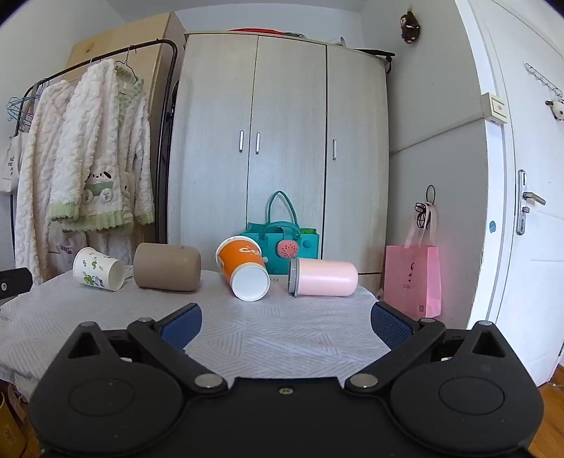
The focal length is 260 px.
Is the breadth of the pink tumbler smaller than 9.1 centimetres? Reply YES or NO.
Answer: YES
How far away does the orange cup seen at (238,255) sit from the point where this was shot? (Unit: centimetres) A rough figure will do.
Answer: 42 centimetres
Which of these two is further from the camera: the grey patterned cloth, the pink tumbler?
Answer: the pink tumbler
